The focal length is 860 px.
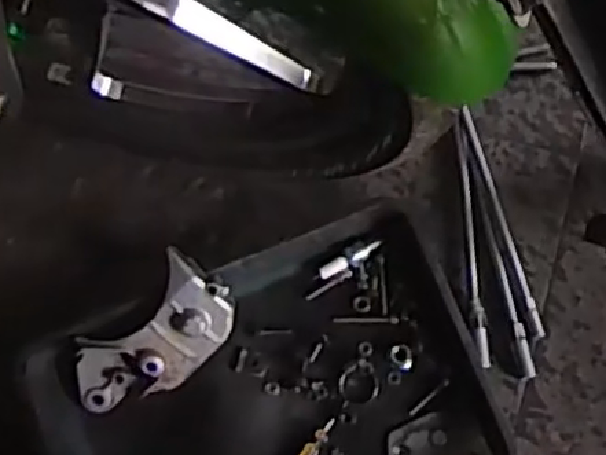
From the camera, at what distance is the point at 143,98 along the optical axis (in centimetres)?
79.8

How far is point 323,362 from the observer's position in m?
0.753

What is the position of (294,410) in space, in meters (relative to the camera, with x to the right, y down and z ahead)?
(-0.004, 0.159, 0.751)

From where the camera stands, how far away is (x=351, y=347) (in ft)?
2.461

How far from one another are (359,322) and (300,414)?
0.308ft

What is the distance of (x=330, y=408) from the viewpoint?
743 mm

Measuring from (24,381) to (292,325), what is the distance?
22.0cm

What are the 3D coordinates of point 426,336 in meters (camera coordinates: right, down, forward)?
(0.109, 0.095, 0.737)

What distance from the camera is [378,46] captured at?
1.576 feet

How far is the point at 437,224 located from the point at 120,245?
0.296 metres

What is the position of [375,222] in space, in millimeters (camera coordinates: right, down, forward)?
(67, -4, 761)

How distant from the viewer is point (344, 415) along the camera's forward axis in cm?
73.5

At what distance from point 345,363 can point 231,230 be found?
0.169 meters

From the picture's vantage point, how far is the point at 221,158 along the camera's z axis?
81.9 centimetres

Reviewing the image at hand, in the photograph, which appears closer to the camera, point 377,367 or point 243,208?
point 377,367

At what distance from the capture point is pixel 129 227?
0.843 meters

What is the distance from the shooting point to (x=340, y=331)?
0.754m

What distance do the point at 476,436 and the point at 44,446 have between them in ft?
1.189

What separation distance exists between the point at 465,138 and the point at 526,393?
23.5cm
